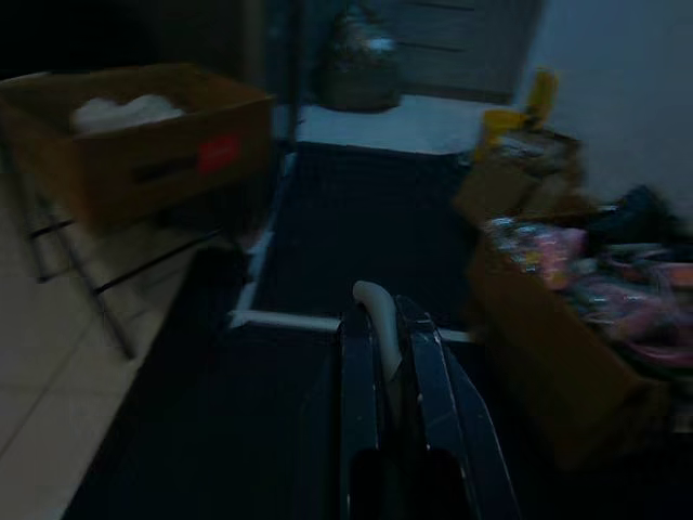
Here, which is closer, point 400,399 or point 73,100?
point 400,399

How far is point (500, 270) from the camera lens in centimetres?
105.4

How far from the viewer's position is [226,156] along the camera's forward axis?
99.8 centimetres

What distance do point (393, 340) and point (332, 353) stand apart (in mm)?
12

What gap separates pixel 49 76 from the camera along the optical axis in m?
0.94

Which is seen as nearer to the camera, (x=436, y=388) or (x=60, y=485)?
(x=436, y=388)

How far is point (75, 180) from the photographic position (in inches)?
31.19

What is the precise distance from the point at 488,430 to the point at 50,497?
1.05m

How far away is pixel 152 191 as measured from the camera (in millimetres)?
891

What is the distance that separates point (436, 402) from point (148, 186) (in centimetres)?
92.6

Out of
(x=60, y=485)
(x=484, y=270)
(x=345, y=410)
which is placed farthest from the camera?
(x=484, y=270)

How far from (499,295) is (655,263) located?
325 millimetres

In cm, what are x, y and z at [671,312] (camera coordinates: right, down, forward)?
(62.0, 10.6, 85.7)

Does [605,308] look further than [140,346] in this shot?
No

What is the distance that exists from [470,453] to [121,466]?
102.9cm

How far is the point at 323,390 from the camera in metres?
0.07

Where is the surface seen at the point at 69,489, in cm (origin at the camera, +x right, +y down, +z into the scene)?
(-53.8, 44.3, 84.8)

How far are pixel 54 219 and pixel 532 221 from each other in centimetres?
114.4

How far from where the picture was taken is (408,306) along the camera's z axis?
9.3 centimetres

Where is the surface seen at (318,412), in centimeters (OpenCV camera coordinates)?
(-0.5, 2.5, 7.1)

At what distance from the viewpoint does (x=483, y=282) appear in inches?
44.60

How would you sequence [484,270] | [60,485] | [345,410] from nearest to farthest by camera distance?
[345,410] → [60,485] → [484,270]

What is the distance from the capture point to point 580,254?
1.04 metres
